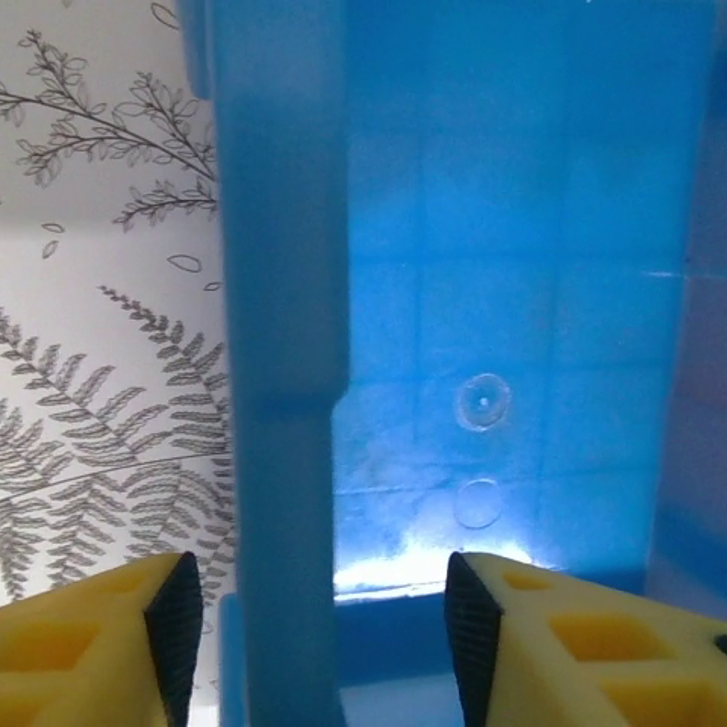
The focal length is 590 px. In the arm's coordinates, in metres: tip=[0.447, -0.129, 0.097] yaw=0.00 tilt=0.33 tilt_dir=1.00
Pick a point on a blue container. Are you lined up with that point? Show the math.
Blue container: at (456, 177)
Where the gripper would land: (271, 438)
Offset right in the image: about 0.052 m
Offset up in the image: about 0.072 m
Image right, in the arm's axes = (cos(yaw), sin(yaw)) = (cos(0.00), sin(0.00)) = (1.000, 0.000)
Image up, in the arm's axes = (-sin(yaw), cos(yaw)) = (0.000, 1.000)
Move = offset right * image right + offset up * image up = 0.052 * (1.000, 0.000) + 0.072 * (0.000, 1.000) = (0.052, 0.072) m
Target = tip + move = (0.447, -0.129) + (0.052, 0.072) = (0.499, -0.057) m
Distance to move = sqrt(0.052^2 + 0.072^2) = 0.089 m
Lined up (within 0.02 m)? 0.089 >= 0.02, so no
